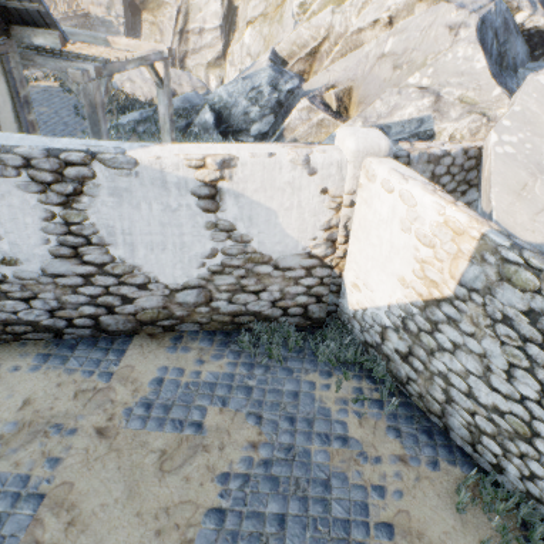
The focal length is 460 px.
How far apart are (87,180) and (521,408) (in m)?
6.08

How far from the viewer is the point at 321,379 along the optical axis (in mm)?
6981

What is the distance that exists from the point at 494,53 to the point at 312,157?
834 centimetres

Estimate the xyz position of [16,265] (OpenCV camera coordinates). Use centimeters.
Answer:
(-341, -1, 684)

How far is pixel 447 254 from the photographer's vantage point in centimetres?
552

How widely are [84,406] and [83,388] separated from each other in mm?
361

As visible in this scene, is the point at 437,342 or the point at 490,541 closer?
the point at 490,541

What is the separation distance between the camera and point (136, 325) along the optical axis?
7673 millimetres

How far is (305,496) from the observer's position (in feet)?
17.3

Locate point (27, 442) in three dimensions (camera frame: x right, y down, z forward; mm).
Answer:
(-3008, 2168, 5930)

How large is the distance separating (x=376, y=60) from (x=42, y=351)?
1101cm

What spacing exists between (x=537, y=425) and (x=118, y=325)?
6244 mm

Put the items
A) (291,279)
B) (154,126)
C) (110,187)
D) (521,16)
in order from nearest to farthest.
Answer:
1. (110,187)
2. (291,279)
3. (521,16)
4. (154,126)

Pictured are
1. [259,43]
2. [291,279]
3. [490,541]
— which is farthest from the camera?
[259,43]

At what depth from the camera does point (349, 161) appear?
6582 millimetres

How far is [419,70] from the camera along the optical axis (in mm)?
11397

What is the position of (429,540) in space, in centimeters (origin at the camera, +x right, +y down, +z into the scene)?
(183, 315, 476)

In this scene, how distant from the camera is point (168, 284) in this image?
735cm

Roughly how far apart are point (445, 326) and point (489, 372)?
83 centimetres

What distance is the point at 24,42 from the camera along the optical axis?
354 inches

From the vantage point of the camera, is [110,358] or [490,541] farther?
[110,358]

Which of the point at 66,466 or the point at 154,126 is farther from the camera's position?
the point at 154,126

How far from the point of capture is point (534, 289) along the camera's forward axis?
14.9 ft
